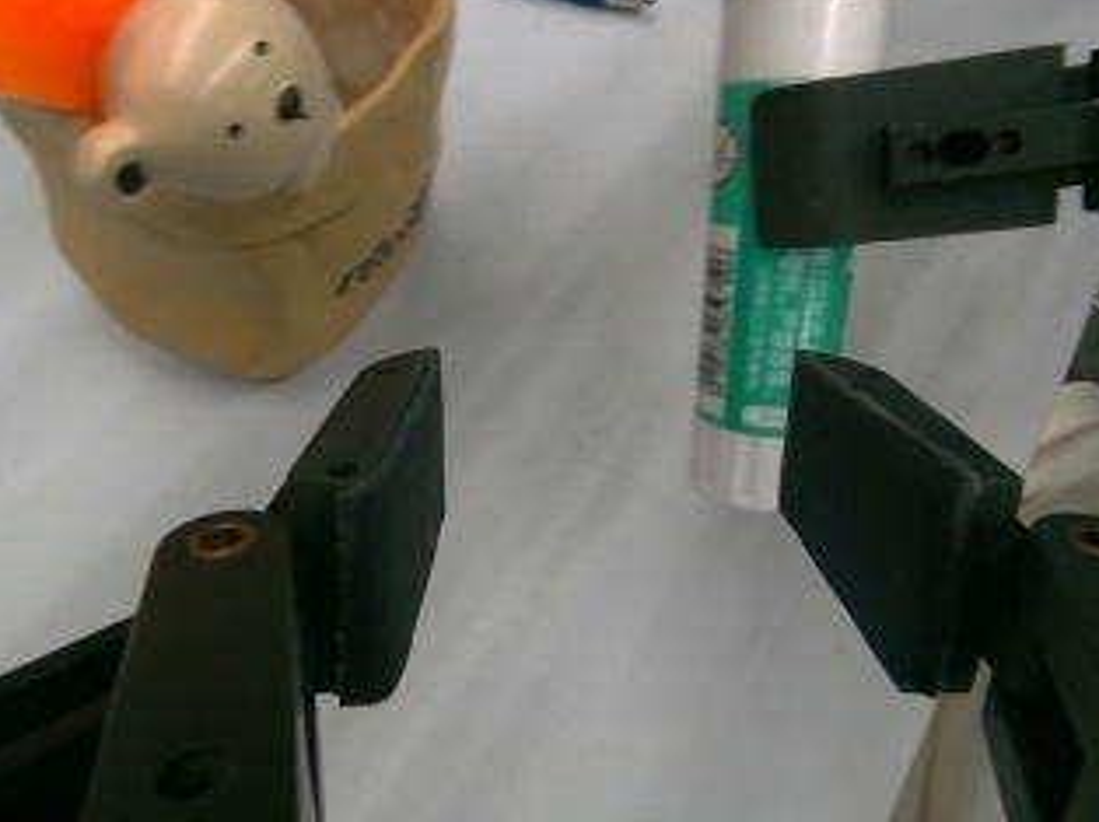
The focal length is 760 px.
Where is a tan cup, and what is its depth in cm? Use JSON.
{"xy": [239, 281], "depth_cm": 13.6}
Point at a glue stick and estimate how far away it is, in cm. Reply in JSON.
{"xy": [803, 26], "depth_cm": 11.1}
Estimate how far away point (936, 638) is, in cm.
7.4
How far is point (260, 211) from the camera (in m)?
0.118
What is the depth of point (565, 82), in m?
0.227
